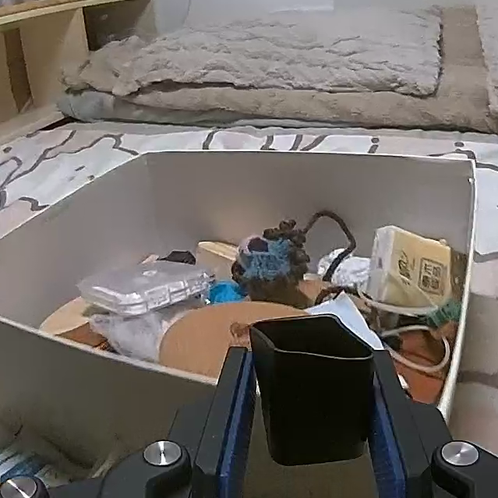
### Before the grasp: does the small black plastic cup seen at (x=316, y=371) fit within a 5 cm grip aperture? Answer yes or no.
yes

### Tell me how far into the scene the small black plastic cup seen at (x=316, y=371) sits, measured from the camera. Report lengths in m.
roughly 0.102 m

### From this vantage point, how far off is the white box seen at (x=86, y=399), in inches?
roughly 7.9 in

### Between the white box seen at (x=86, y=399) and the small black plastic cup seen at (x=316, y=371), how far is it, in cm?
roughly 15.1 cm

